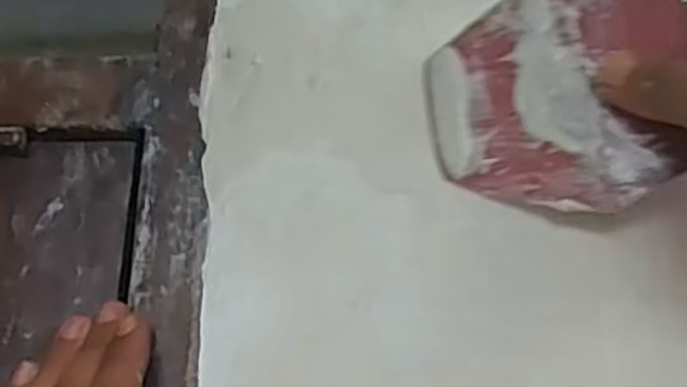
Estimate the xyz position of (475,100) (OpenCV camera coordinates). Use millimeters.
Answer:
(53, -38, 338)

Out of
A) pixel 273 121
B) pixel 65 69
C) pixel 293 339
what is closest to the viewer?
pixel 293 339

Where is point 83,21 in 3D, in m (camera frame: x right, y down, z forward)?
(-0.164, -0.109, 0.523)

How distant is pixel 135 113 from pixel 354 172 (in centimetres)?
11.6

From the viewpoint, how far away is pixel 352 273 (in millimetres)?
315

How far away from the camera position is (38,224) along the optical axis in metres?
0.371

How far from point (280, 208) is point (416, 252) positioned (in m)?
0.055

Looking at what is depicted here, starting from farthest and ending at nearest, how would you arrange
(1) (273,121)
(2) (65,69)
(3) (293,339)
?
(2) (65,69)
(1) (273,121)
(3) (293,339)

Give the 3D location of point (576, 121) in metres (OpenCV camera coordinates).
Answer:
(0.089, -0.028, 0.322)

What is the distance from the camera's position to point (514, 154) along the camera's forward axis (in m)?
0.326

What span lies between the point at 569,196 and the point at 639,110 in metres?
0.040

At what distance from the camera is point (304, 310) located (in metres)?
0.312

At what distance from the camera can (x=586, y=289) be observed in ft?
1.026

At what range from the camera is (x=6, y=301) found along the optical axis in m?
0.359

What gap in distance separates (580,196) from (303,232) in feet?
0.345

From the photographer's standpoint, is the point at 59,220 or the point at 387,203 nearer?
the point at 387,203

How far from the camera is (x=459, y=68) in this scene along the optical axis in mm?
345

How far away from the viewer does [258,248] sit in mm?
323

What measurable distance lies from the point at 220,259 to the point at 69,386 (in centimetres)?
7.5

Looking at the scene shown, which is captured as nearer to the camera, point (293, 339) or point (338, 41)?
point (293, 339)

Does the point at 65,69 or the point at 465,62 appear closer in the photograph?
the point at 465,62

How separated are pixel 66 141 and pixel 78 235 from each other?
0.155 feet

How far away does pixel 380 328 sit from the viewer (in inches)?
12.10
